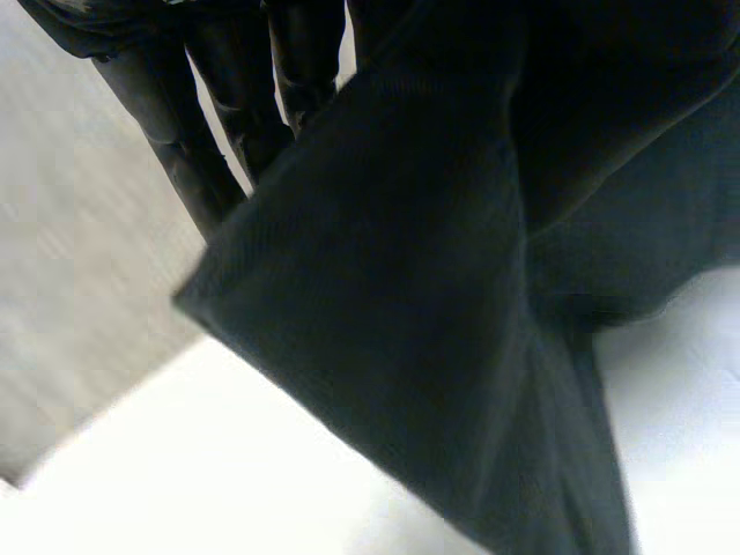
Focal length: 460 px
> Compute the depth of the spot at pixel column 175, row 319 in camera coordinates. Tell me briefly.
Looks like 0.656 metres.
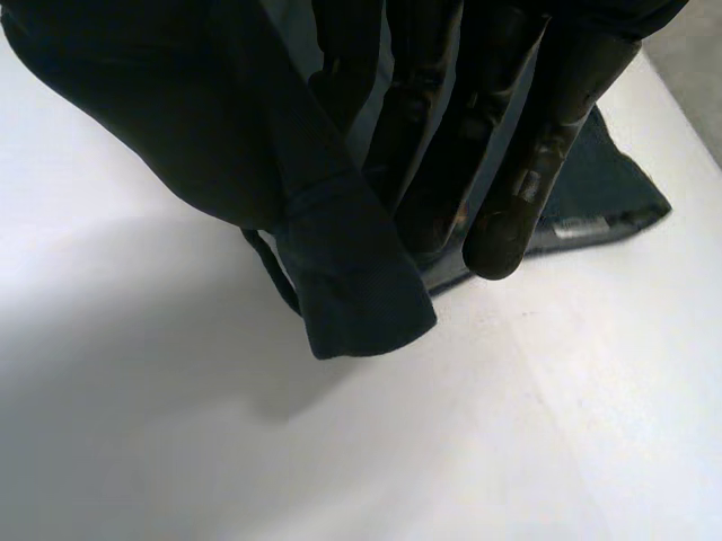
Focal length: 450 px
> Compute the depth of the spot at pixel column 161, row 310 in camera coordinates. Tell me briefly.
Looks like 0.180 metres.
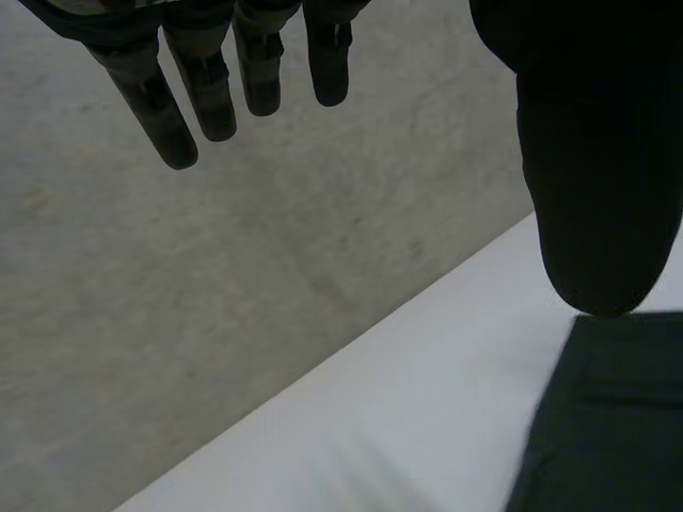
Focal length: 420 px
> Compute the depth of the spot at pixel column 391, row 314 in camera coordinates. Tell me briefly.
Looks like 0.713 metres.
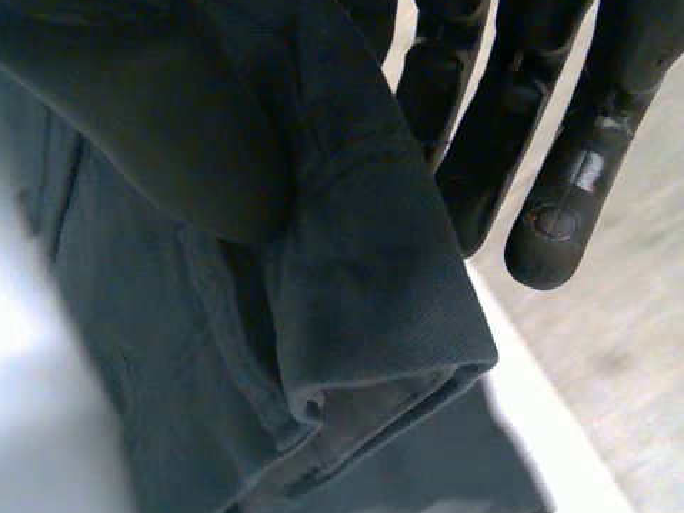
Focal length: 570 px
> Compute the depth of the spot at pixel column 673, row 376 in camera coordinates. Tell me briefly.
Looks like 0.501 metres.
